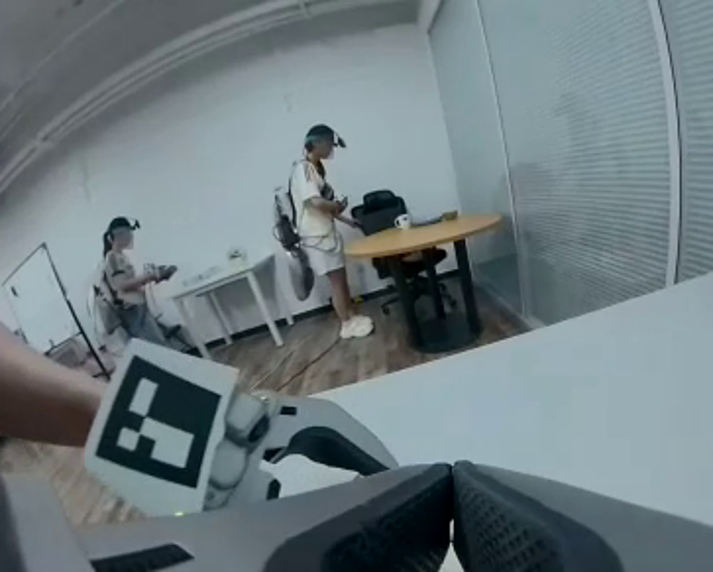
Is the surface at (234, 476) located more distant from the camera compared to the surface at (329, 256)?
no
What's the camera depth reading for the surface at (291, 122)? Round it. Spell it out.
nine feet
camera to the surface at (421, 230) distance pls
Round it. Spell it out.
six feet
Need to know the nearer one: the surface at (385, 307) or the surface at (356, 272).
the surface at (385, 307)
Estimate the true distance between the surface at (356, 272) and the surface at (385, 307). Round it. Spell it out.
two feet
